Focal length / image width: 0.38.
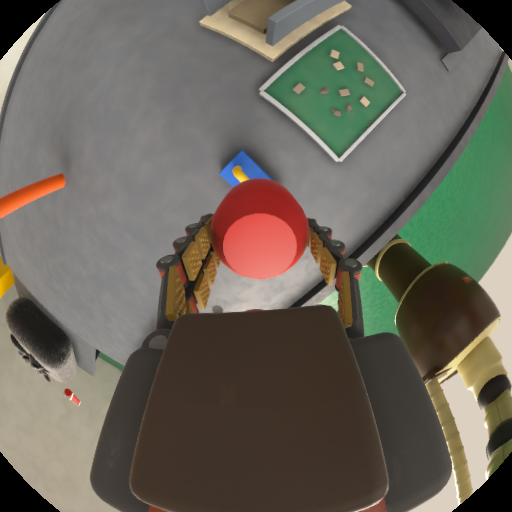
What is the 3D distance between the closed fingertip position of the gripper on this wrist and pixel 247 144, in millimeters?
200

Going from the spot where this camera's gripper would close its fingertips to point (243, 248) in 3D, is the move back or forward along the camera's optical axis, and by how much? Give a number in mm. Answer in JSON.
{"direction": "back", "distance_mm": 33}

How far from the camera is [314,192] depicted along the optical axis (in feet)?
1.049

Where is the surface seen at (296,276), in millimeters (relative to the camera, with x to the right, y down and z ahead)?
(88, 44, 412)

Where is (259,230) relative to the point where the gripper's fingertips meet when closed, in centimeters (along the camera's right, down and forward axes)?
(-0.2, -0.2, -4.0)

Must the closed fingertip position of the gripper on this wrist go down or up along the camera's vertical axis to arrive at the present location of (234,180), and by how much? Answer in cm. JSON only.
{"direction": "up", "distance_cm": 10.2}

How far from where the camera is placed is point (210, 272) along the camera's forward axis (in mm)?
148

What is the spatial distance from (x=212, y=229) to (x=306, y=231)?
2.81 inches

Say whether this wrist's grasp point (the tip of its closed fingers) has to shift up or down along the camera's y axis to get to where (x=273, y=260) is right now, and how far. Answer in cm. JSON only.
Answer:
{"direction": "down", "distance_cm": 1.8}

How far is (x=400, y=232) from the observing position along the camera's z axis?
1.290 meters

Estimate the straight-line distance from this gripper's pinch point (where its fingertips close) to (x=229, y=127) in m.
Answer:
0.220

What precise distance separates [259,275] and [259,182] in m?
0.074

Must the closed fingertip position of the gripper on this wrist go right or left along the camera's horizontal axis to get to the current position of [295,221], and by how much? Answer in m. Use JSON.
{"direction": "right", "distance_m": 0.023}

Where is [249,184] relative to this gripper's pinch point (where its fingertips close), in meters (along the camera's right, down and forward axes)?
(-0.009, -0.041, -0.023)

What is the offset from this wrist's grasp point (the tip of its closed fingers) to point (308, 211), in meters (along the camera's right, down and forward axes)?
(0.092, -0.066, 0.170)

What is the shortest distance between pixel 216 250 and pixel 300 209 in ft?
0.233

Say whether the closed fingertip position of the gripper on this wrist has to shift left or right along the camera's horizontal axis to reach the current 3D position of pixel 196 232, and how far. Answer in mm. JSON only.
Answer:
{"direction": "left", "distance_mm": 47}

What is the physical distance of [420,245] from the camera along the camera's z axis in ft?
4.418

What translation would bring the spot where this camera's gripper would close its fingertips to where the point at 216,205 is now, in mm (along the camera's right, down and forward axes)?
(-74, -75, 165)

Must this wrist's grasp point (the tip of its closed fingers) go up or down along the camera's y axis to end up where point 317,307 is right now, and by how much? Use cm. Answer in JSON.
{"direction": "down", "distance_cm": 2.4}
